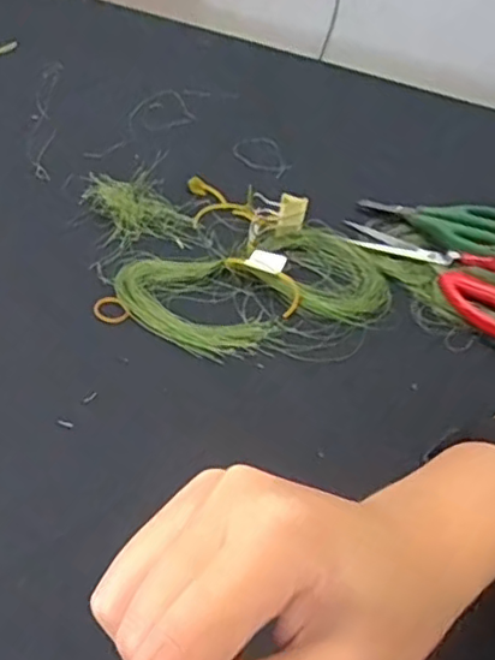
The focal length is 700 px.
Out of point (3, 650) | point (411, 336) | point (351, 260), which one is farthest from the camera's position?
point (351, 260)

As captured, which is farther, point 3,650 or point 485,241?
point 485,241

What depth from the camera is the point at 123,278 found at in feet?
1.34

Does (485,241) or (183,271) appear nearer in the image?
(183,271)

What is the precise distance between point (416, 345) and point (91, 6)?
0.51m

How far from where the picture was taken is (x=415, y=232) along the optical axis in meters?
0.47

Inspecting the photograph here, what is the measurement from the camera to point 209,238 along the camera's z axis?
0.45m

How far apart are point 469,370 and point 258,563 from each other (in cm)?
25.0

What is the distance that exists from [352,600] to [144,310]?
0.24 meters

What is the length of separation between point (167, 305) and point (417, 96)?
1.129 feet

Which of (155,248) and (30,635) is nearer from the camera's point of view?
(30,635)

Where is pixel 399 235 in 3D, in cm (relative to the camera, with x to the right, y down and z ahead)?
(9.3, -5.9, 47.3)

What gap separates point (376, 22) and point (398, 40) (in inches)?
2.37

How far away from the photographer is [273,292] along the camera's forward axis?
1.351ft

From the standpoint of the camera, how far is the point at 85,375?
1.154 ft

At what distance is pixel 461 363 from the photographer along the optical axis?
15.39 inches

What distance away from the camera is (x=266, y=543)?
167 mm

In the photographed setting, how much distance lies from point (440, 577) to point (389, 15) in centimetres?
120.7

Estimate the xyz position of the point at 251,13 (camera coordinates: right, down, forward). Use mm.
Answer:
(-1, -593, 1376)

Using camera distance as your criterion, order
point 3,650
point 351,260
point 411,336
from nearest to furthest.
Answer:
point 3,650
point 411,336
point 351,260

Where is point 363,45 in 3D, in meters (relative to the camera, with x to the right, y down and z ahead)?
(0.197, -0.508, 1.344)

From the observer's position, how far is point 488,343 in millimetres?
407

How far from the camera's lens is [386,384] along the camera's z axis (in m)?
0.38
